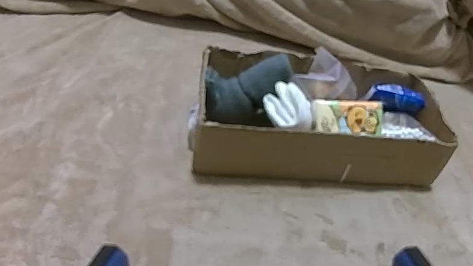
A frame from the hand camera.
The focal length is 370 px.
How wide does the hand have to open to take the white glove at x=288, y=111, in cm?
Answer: 4.2 cm
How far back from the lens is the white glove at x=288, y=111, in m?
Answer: 0.309 m
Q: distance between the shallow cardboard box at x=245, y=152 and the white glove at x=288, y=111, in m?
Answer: 0.051 m
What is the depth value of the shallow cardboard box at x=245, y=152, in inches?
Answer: 12.5 in
